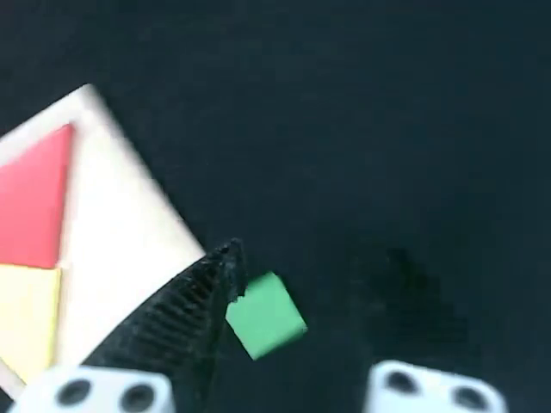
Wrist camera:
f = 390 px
**Question:** Which of the point at x=495, y=317 and the square wooden tray at x=116, y=211 is the camera farther from?
**Answer:** point at x=495, y=317

**Question:** Which of the point at x=416, y=63 and the point at x=94, y=393 is the camera farther from?
**Answer:** point at x=416, y=63

**Question:** Along the viewing direction, how far away is the black counter at x=387, y=130, in centimetres? Number only.
**Answer:** 22.8

**Question:** So how far is the square wooden tray at x=116, y=211 from the point at x=416, y=63, in centimetres? Number only.
**Answer:** 18.6

**Question:** From the camera, how far is the point at x=399, y=219, in centimetres? Number only.
**Answer:** 23.8

